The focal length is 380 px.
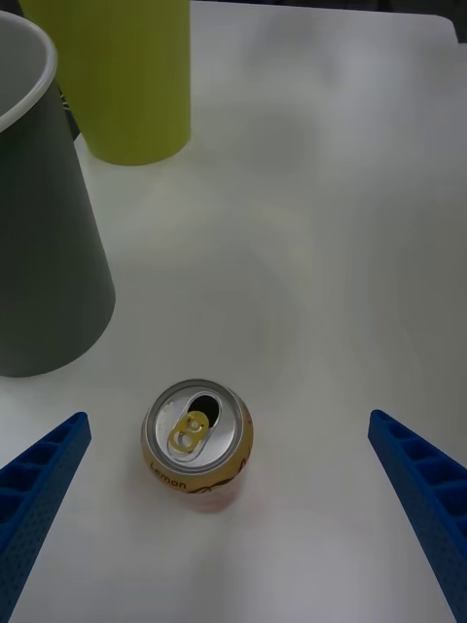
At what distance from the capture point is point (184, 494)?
1.004ft

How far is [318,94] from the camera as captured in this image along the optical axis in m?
0.643

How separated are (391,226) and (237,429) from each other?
0.371 m

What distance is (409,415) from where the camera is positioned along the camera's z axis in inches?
13.53

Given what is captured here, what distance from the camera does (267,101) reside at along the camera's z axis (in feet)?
2.065

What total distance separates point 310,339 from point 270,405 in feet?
0.269

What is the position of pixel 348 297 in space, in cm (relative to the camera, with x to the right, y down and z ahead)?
(12.7, -1.8, 41.4)

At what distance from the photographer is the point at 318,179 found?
0.522 meters

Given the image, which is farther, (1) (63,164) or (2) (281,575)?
(2) (281,575)

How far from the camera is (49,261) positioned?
0.274m

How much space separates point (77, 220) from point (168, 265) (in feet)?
0.524

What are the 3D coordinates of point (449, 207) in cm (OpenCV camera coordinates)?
(28.4, -13.8, 49.4)

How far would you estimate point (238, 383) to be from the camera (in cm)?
35.9

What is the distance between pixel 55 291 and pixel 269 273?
0.225 m

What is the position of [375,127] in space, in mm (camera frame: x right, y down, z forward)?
(223, -291, 592)

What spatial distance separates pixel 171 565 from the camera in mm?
280

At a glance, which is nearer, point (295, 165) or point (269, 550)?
point (269, 550)

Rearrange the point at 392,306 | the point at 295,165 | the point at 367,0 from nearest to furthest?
the point at 392,306
the point at 295,165
the point at 367,0

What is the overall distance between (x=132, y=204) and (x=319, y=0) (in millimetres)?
966

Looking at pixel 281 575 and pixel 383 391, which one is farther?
pixel 383 391

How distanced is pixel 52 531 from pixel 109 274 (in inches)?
9.16

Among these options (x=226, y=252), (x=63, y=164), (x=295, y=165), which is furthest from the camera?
(x=295, y=165)

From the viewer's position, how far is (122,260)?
44.2 cm
